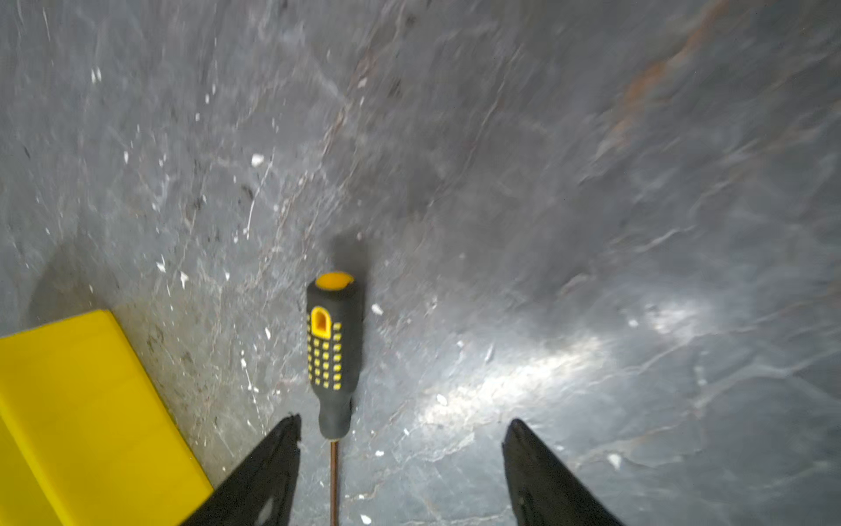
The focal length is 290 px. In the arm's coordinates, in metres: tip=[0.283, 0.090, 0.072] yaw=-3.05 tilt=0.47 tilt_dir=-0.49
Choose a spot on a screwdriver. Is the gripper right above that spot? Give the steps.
Screwdriver: at (334, 355)
Going straight down, the gripper lands at: (448, 345)
Error right in the picture ≈ -0.052 m
Error up in the picture ≈ -0.004 m
Picture right, in the arm's axes = (cos(yaw), sin(yaw)) = (cos(-3.05), sin(-3.05)) = (-0.996, -0.091)
Picture up, in the arm's axes = (-sin(yaw), cos(yaw)) = (0.091, -0.996)
Move = error right × picture right + error up × picture up = -0.052 × (-0.996, -0.091) + (-0.004) × (0.091, -0.996) = (0.051, 0.009) m
Target = tip + move = (0.283, 0.090) + (0.051, 0.009) = (0.334, 0.099) m
Distance to move = √(0.051² + 0.009²) = 0.052 m
Lined up (within 0.02 m)? 0.052 ≥ 0.02, so no
